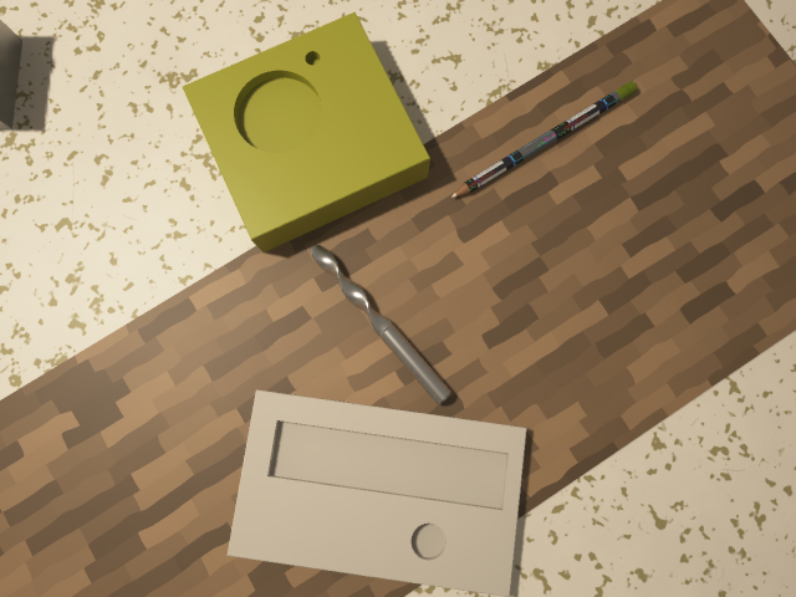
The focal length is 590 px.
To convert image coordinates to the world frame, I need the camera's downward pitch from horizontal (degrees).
81
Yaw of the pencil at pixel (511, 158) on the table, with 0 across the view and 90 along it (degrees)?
32
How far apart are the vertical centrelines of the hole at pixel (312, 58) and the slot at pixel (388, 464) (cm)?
22.6
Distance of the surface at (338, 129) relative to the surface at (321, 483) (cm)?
19.1
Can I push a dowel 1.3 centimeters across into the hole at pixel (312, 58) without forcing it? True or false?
false
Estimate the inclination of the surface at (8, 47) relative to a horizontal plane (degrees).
90
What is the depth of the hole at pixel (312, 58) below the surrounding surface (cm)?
0.7
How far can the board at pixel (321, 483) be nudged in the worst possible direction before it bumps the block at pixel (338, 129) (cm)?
7.8
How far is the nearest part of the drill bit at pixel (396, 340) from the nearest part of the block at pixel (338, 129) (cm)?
1.1
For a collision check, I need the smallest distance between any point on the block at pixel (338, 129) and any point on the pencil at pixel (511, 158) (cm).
1.9
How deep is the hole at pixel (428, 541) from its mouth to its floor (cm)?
0.5
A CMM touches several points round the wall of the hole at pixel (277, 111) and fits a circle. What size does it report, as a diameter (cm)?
4.8
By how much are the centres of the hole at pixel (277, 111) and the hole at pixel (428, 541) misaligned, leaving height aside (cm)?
24.3
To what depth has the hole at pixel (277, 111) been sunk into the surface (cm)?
0.8
